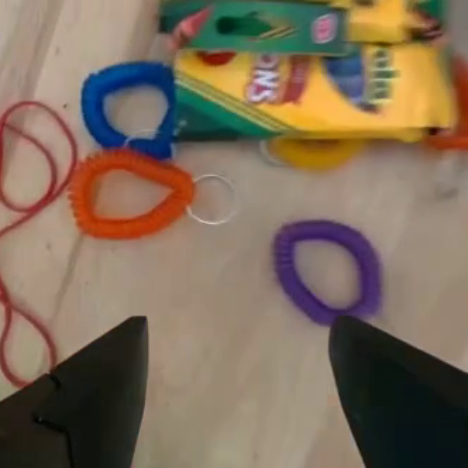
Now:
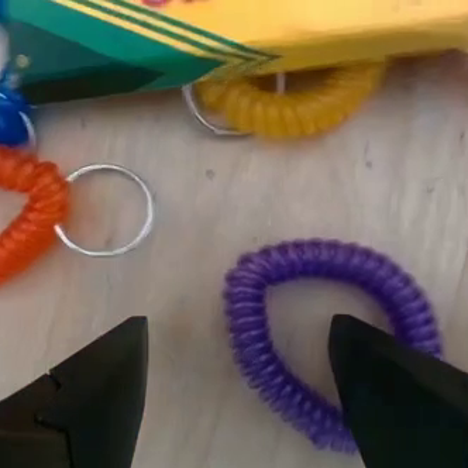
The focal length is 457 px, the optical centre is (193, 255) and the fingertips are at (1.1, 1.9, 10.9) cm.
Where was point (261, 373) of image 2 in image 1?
[289, 286]
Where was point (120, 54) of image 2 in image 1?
[232, 125]
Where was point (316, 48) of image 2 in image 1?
[329, 132]
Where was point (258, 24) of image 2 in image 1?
[301, 119]
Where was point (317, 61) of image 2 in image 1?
[330, 136]
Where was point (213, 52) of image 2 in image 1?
[278, 129]
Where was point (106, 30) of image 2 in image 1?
[226, 113]
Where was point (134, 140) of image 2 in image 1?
[229, 162]
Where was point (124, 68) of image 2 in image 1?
[233, 131]
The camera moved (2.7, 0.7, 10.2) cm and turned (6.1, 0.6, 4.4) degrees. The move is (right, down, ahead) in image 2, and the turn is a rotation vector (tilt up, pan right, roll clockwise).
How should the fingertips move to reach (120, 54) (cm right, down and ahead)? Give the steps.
Same point in image 1: (232, 125)
Lens distortion: small
With the camera's turn undone = (232, 125) rotated by (-6.1, -0.6, -4.4) degrees = (218, 174)
Disparity in y = 174 - 54 = 120 px
Pixels from centre = 174 - 255 = -81 px
Depth = (focal length · move down - pixels from centre · move ahead) / disparity = (457 · 0.7 - (-81) · 10.2) / 120 = (319.9 - (-826.2)) / 120 = 1146.1 / 120 = 9.6 cm
Right of the camera = (x - centre x) · depth / focal length = (120 - 193) · 9.6 / 457 = -1.5 cm
Down from the camera = (y - centre y) · depth / focal length = (54 - 255) · 9.6 / 457 = -4.2 cm
Offset = (right, down, depth) - fingertips = (-1.5, -4.2, 9.6) - (1.1, 1.9, 10.9) = (-2.6, -6.1, -1.3) cm
Would closing now pinch that exact spot? no
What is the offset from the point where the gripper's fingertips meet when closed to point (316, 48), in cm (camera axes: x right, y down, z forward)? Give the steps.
Same point in image 1: (329, 132)
Lens distortion: small
With the camera's turn undone = (329, 132) rotated by (-6.1, -0.6, -4.4) degrees = (313, 174)
Disparity in y = 174 - 48 = 126 px
Pixels from centre = 174 - 255 = -81 px
Depth = (focal length · move down - pixels from centre · move ahead) / disparity = (457 · 0.7 - (-81) · 10.2) / 126 = (319.9 - (-826.2)) / 126 = 1146.1 / 126 = 9.1 cm
Right of the camera = (x - centre x) · depth / focal length = (316 - 193) · 9.1 / 457 = 2.4 cm
Down from the camera = (y - centre y) · depth / focal length = (48 - 255) · 9.1 / 457 = -4.1 cm
Offset = (right, down, depth) - fingertips = (2.4, -4.1, 9.1) - (1.1, 1.9, 10.9) = (1.3, -6.0, -1.8) cm
Would closing now pinch that exact spot? no
